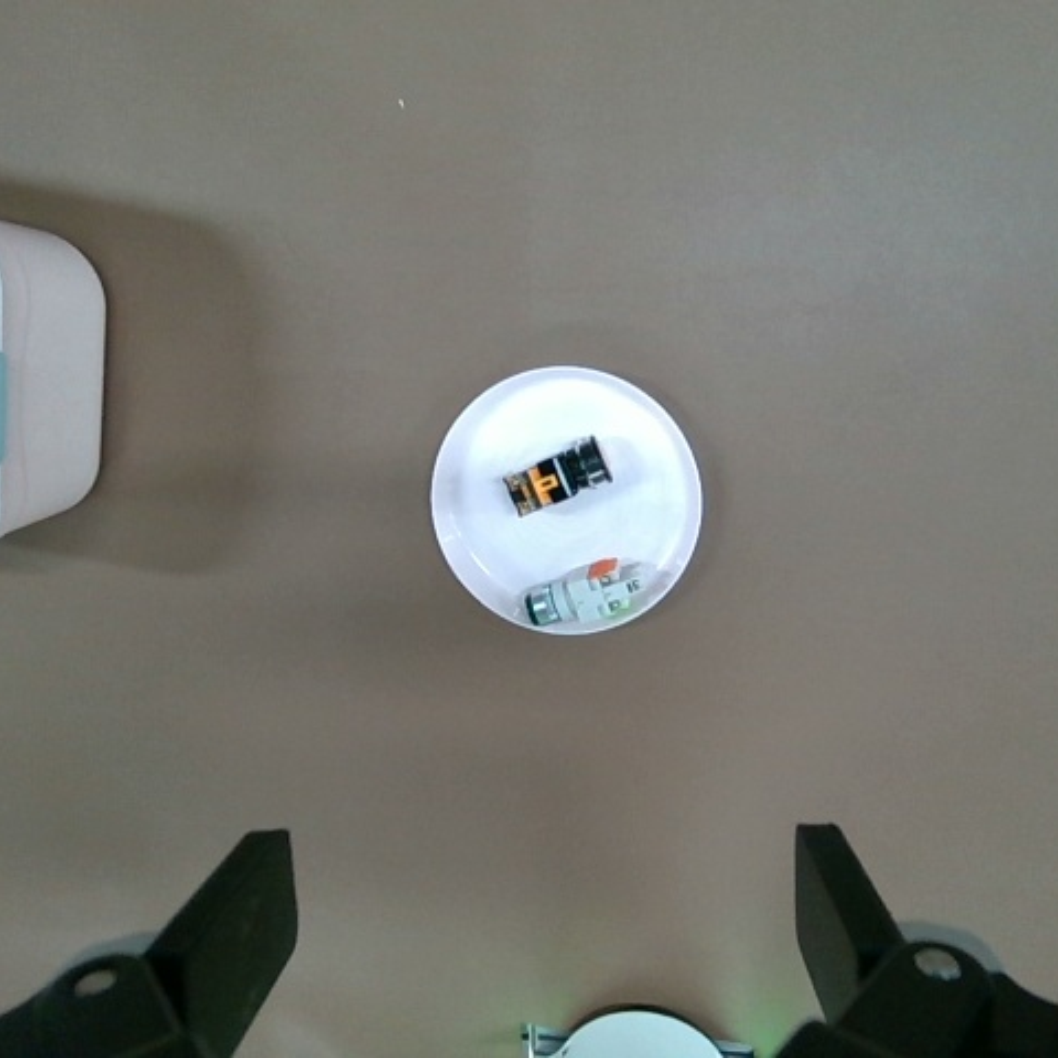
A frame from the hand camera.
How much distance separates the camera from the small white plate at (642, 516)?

approx. 58.4 centimetres

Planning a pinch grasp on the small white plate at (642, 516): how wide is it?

approx. 18.3 centimetres

